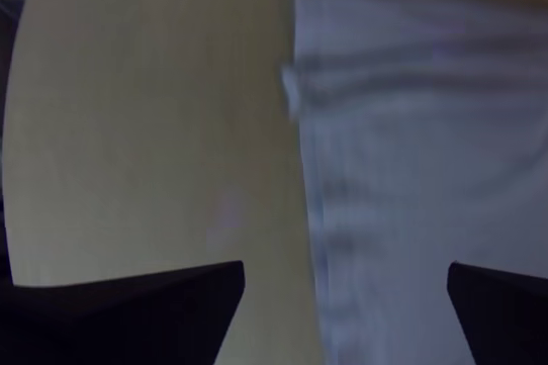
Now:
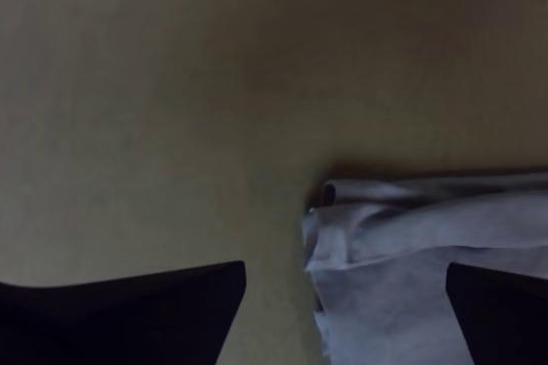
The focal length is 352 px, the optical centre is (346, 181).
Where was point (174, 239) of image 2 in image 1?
[193, 35]
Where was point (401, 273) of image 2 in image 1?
[368, 65]
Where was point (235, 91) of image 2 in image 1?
out of view
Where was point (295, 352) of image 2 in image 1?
[269, 119]
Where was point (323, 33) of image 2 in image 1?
out of view
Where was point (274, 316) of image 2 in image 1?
[254, 86]
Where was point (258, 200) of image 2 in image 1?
[251, 10]
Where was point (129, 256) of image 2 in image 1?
[163, 48]
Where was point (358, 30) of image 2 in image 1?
out of view
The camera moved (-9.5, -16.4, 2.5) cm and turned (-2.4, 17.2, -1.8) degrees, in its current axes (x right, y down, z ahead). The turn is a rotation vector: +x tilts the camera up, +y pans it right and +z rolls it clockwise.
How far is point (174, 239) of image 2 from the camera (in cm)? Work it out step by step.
Same point in image 1: (193, 35)
Lens distortion: too large to triangulate
Depth by eye ≈ 17.1 cm
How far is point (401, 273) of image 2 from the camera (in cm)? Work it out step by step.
Same point in image 1: (368, 65)
Lens distortion: small
Without the rotation = (368, 65) rotated by (2.4, -17.2, 1.8) degrees = (264, 44)
Disparity in y = 44 − 273 = -229 px
Pixels from centre = 44 − 181 = -137 px
Depth = (focal length × move down − pixels from centre × move ahead) / disparity = (352 × (-16.4) − (-137) × 2.5) / (-229) = (-5772.8 − (-342.5)) / (-229) = -5430.3 / (-229) = 23.7 cm
